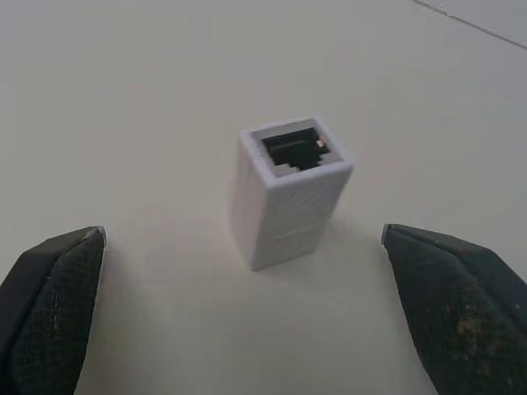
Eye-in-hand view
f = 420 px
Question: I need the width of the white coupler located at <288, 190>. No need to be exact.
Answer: About 3 centimeters across.

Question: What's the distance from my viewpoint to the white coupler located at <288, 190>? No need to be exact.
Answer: Around 8 centimeters.

